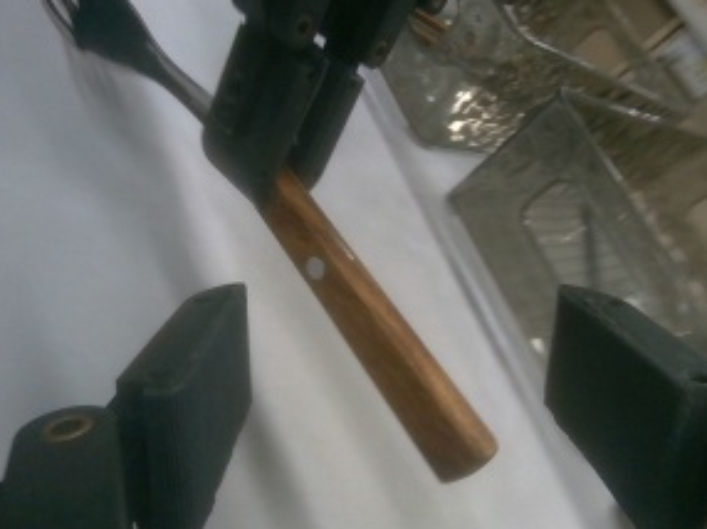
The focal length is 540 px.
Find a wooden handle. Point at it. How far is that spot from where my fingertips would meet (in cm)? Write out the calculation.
Where the fingertips would meet: pixel (392, 316), depth ≈ 11.2 cm
Wooden handle: pixel (443, 426), depth ≈ 11.0 cm
Forward = object depth − fingertip depth = 11.0 − 11.2 = -0.2 cm
Right of the fingertips ≈ 1.0 cm
Down from the fingertips ≈ 2.3 cm
Total distance = √(forward² + right² + down²) = √((-0.2)² + 1.0² + 2.3²) = 2.5 cm
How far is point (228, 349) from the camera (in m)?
0.09
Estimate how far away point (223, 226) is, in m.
0.19
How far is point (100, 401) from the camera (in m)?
0.14
